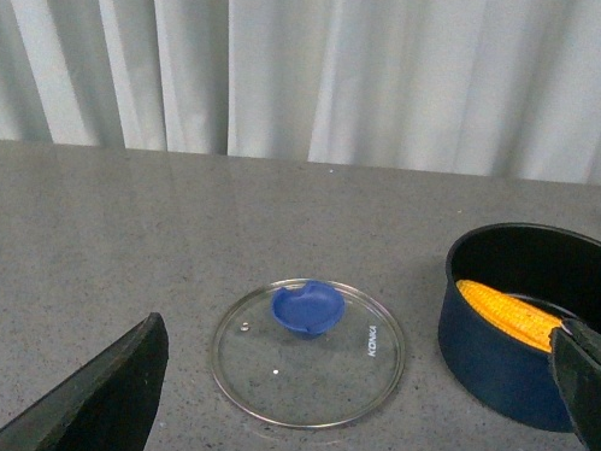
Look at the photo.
From this vantage point, how far off is the lid near [308, 352]?
[a] 0.636 m
[b] 0.420 m
Answer: b
What depth does the camera see the corn near [510, 311] at?
[a] 0.587 m
[b] 0.132 m
[c] 0.217 m
[d] 0.357 m
Answer: d
Estimate the distance that separates the point at [325, 3] and the corn near [510, 311].
[a] 0.473 m
[b] 0.269 m
Answer: a
How much distance separates the camera from the pot near [505, 364]?
[a] 0.719 m
[b] 0.339 m
[c] 0.494 m
[d] 0.233 m
Answer: b
Which is nearest the camera out of the point at [325, 3] and the point at [82, 359]?
[a] the point at [325, 3]
[b] the point at [82, 359]
Answer: b
How much further from the lens than the point at [493, 346] is the point at [552, 156]?
[a] 0.229 m
[b] 0.358 m
Answer: b
Does the gap between the lens and the point at [71, 99] exceed 1 m?
[a] No
[b] Yes
Answer: a
How much distance separates the camera from the point at [432, 17]?
[a] 1.267 m
[b] 0.622 m
Answer: b
